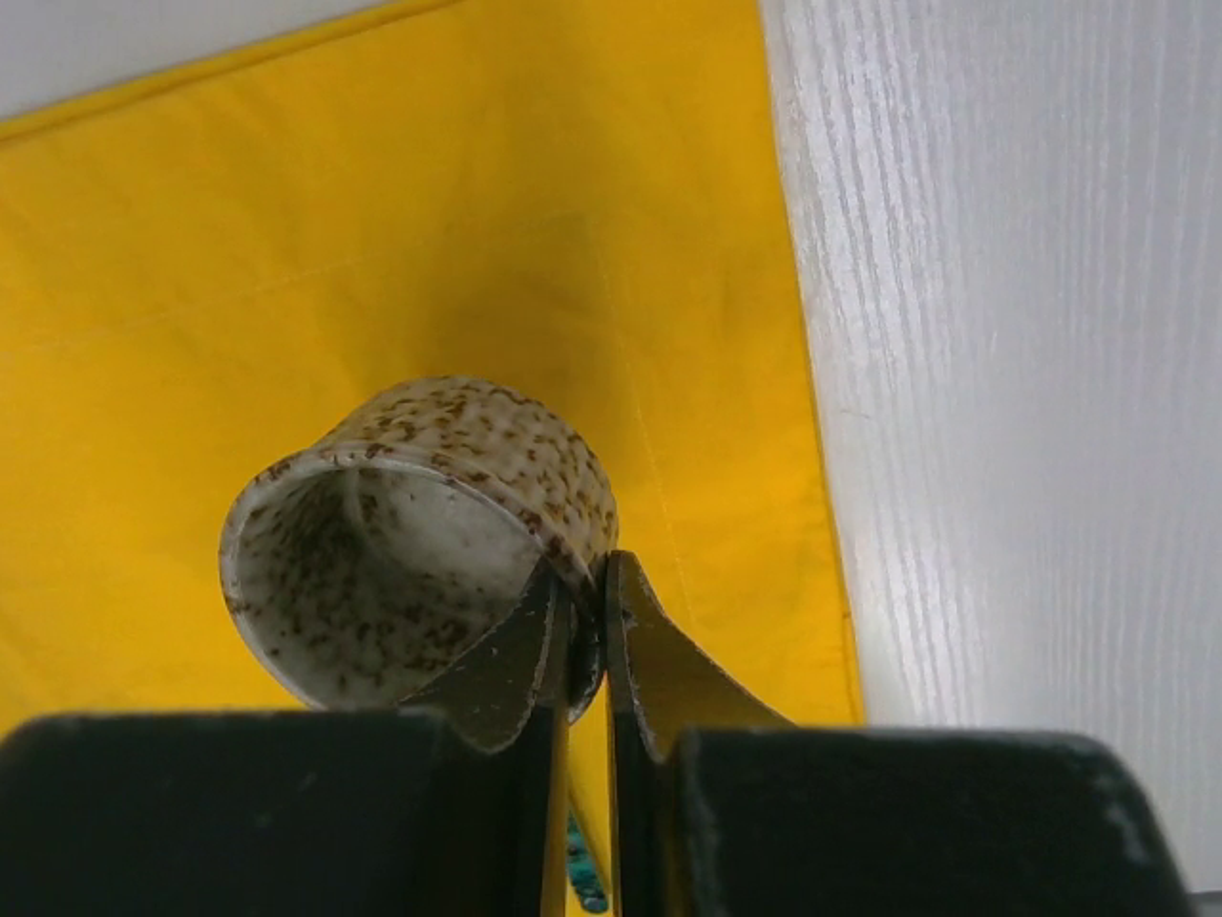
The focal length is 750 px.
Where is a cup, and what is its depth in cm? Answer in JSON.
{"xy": [388, 543], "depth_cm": 16.8}
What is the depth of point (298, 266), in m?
0.166
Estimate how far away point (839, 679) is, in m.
0.233
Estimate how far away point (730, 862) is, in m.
0.030
